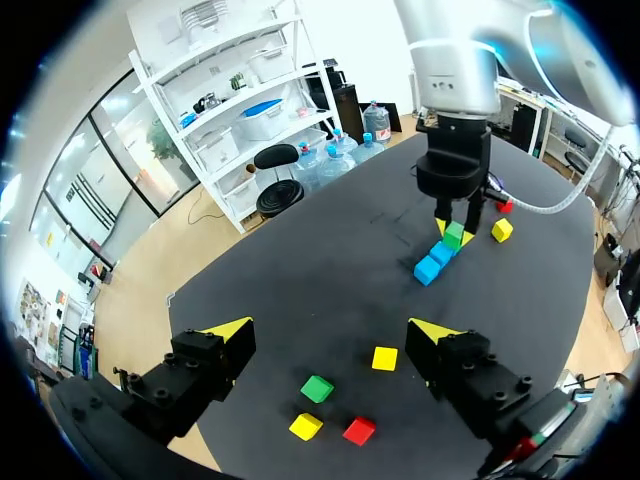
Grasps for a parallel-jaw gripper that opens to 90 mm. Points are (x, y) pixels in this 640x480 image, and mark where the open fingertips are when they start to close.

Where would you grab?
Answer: [[367, 357], [402, 362]]

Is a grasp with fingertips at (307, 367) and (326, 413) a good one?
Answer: Yes

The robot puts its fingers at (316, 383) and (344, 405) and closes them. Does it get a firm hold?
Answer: No

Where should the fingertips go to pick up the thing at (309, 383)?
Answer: [[306, 378], [334, 399]]

